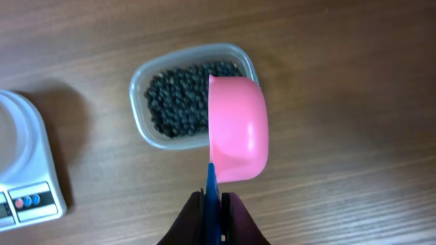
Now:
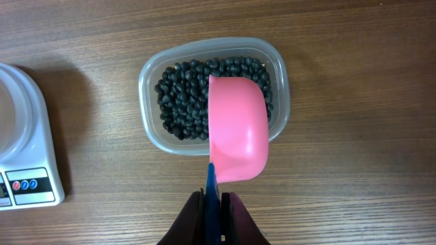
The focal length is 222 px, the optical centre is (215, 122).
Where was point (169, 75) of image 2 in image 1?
[155, 82]
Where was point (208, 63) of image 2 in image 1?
[188, 69]
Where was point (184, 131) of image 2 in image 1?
[174, 130]
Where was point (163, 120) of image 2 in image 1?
[154, 123]
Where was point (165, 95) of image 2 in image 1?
[154, 100]
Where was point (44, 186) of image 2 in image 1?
[47, 200]
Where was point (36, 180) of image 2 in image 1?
[38, 195]
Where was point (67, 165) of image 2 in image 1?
[67, 178]
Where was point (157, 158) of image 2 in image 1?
[152, 161]
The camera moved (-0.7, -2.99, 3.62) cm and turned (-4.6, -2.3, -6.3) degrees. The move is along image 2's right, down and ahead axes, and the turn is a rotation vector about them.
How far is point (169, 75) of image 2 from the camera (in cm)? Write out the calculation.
Same point in image 1: (155, 82)
Lens distortion: small
Corrected for the turn = (155, 82) rotated by (4.6, 2.3, 6.3) degrees = (169, 58)
Shift in y = 58 - 75 = -17 px
Pixels from centre = 58 - 122 = -64 px
Depth = (focal length * move down - pixels from centre * move ahead) / shift = (222 * (-2.99) - (-64) * 3.62) / (-17) = (-663.78 - (-231.68)) / (-17) = -432.1 / (-17) = 25.4 cm
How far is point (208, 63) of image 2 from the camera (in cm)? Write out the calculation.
Same point in image 1: (188, 69)
Lens distortion: small
Corrected for the turn = (188, 69) rotated by (4.6, 2.3, 6.3) degrees = (204, 48)
Shift in y = 48 - 63 = -15 px
Pixels from centre = 48 - 122 = -74 px
Depth = (focal length * move down - pixels from centre * move ahead) / shift = (222 * (-2.99) - (-74) * 3.62) / (-15) = (-663.78 - (-267.88)) / (-15) = -395.9 / (-15) = 26.4 cm
